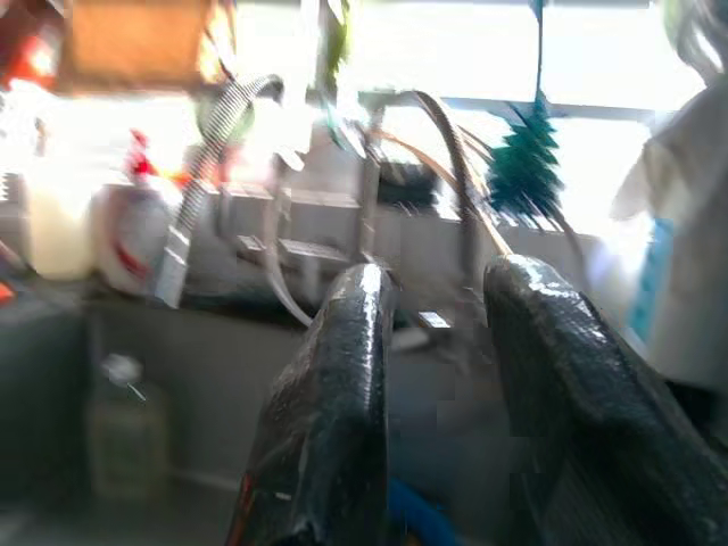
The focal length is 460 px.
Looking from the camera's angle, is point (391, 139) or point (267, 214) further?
point (267, 214)

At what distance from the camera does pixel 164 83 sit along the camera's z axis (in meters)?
0.538

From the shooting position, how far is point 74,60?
0.549 meters

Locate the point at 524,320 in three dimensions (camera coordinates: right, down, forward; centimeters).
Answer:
(2.7, 1.0, 7.5)

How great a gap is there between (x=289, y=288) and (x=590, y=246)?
0.316 metres

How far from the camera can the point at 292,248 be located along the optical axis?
19.46 inches

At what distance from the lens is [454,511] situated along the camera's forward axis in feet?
1.552

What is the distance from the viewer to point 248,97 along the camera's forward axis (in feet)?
1.207

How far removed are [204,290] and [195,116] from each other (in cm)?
21.1

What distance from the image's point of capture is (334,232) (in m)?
0.524

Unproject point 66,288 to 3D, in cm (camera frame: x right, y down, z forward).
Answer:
(-35.3, 3.3, 53.3)

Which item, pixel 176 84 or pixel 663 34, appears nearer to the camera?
pixel 663 34

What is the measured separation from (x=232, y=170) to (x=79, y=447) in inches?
14.73

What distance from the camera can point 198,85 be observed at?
0.535 m

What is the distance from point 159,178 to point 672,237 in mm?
521

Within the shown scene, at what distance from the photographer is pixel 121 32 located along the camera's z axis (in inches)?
21.38

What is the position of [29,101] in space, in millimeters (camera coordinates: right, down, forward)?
(-425, -201, 572)

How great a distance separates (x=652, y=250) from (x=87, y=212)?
2.106 ft

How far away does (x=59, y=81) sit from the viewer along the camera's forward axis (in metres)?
0.556

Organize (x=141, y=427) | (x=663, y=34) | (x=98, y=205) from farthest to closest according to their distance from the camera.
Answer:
(x=98, y=205) → (x=141, y=427) → (x=663, y=34)

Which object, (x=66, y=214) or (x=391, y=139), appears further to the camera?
(x=66, y=214)

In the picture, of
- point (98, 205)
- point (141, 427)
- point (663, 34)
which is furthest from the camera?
point (98, 205)
